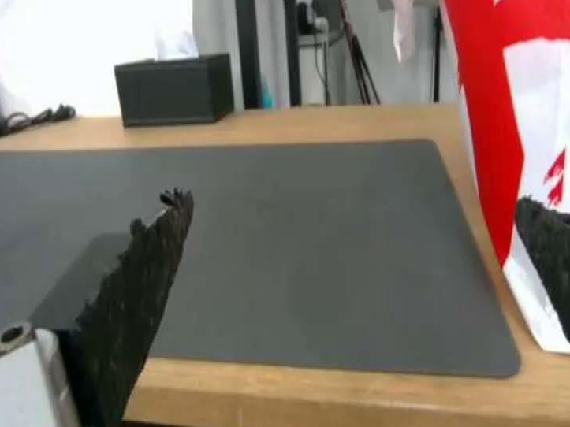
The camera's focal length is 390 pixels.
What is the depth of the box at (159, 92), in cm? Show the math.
Actual size ≈ 22.8 cm
Edges: (118, 97), (232, 86)
Apparent size = √((232 − 118)² + (97 − 86)²) = 115 px
Distance = focal length × actual size / apparent size = 390 × 22.8 / 115 = 77.3 cm
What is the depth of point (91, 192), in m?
0.498
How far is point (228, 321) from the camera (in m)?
0.280
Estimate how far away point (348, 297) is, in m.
0.290
